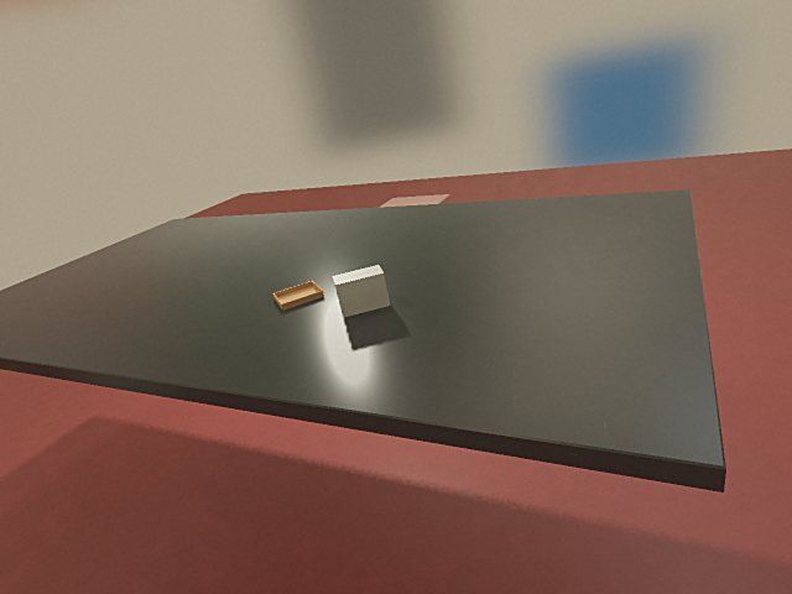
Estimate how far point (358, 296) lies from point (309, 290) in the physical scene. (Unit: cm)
18 centimeters
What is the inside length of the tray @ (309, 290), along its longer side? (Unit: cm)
8 centimeters
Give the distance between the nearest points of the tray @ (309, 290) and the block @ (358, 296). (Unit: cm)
7 centimeters
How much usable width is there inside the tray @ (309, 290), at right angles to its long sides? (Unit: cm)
6 centimeters
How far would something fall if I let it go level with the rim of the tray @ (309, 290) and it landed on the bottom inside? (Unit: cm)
1 centimeter
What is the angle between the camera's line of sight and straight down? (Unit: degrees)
66°
